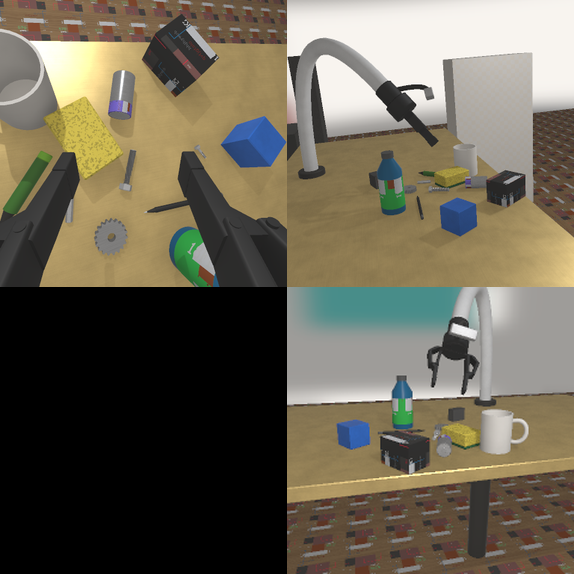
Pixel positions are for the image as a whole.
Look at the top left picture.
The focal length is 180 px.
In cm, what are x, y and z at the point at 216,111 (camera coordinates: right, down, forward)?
(13.1, -5.7, 32.6)

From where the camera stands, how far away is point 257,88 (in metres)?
0.369

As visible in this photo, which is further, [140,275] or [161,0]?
[161,0]

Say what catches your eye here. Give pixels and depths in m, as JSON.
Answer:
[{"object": "mug", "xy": [7, 78], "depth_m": 0.209}, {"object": "pen", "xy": [169, 206], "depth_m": 0.260}, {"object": "battery", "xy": [121, 95], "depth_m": 0.236}, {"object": "marker", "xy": [26, 186], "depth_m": 0.197}, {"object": "gear", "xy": [113, 242], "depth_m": 0.224}, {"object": "bolt", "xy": [128, 171], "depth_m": 0.244}]

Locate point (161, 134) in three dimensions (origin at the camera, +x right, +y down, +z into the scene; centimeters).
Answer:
(2.7, -1.4, 28.2)

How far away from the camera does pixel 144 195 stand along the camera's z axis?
0.258 meters

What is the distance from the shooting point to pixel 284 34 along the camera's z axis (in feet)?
5.484

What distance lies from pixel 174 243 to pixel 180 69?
0.800 ft

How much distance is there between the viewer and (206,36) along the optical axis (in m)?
1.360

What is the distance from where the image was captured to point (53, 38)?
0.981 metres

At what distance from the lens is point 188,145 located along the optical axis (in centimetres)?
29.6

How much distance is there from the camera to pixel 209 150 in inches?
12.11

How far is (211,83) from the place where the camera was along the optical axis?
0.334m

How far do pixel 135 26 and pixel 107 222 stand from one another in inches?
50.78

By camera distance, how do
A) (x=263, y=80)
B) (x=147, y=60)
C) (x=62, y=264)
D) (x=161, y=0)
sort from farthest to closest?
(x=161, y=0) > (x=263, y=80) > (x=147, y=60) > (x=62, y=264)

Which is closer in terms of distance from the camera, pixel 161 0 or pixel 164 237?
pixel 164 237

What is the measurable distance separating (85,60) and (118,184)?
0.624ft

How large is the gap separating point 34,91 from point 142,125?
0.516 feet
